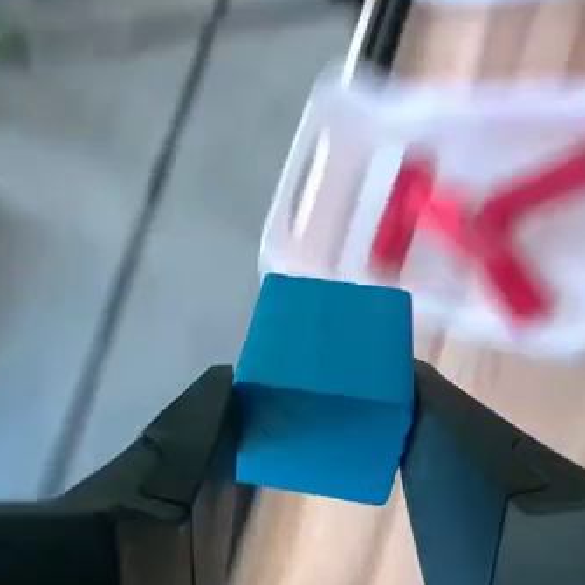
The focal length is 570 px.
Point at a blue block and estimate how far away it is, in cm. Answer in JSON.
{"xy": [323, 379], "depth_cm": 9.1}
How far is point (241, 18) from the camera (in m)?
2.051
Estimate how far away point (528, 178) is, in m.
0.321
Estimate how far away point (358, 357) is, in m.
0.096
